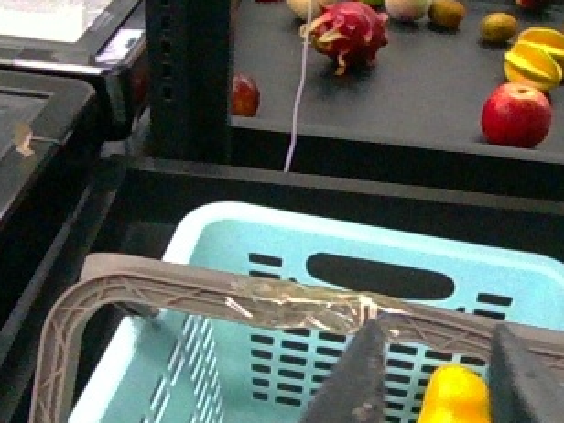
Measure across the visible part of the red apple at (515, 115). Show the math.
Real span: about 9.5 cm
Edge pixels: (482, 115), (552, 115)
Apparent span = 552 - 482 = 70 px
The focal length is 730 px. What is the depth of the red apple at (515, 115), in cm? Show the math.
Distance = focal length * real span / apparent span = 730 * 9.5 / 70 = 99.1 cm
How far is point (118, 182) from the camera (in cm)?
74.3
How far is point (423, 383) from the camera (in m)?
0.577
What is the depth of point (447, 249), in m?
0.514
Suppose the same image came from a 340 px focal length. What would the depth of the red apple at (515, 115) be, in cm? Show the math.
Distance = focal length * real span / apparent span = 340 * 9.5 / 70 = 46.1 cm
